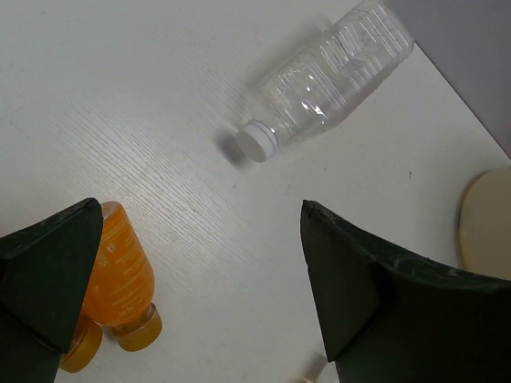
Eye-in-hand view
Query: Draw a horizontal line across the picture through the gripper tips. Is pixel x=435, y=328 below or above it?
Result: below
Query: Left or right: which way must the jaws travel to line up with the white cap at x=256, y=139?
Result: right
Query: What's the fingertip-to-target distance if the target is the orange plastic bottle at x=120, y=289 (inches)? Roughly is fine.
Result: roughly 6 inches
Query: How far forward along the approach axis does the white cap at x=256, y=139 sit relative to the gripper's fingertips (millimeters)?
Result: roughly 150 millimeters
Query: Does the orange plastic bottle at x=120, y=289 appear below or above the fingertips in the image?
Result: below
